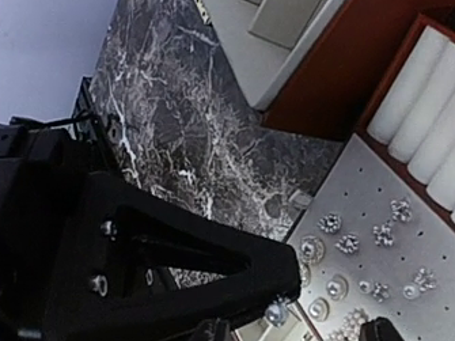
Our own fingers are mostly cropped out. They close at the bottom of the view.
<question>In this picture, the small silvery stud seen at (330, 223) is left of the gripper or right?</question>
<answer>right</answer>
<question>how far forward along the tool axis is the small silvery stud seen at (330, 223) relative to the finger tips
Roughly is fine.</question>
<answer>11 centimetres</answer>
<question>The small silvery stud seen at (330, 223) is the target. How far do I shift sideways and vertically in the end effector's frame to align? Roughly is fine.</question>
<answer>2 centimetres to the right, 6 centimetres down</answer>
